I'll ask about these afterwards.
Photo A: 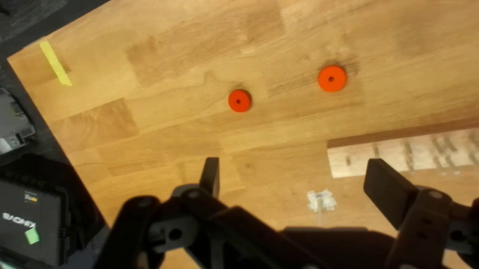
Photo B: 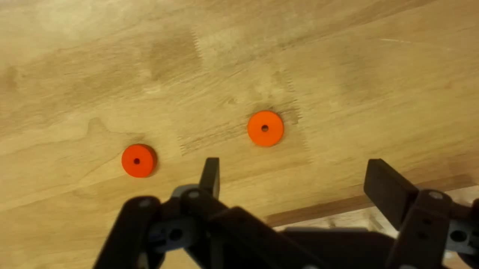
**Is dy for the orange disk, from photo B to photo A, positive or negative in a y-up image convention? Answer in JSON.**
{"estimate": "positive"}

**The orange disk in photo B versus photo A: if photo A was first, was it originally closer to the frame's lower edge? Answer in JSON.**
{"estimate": "no"}

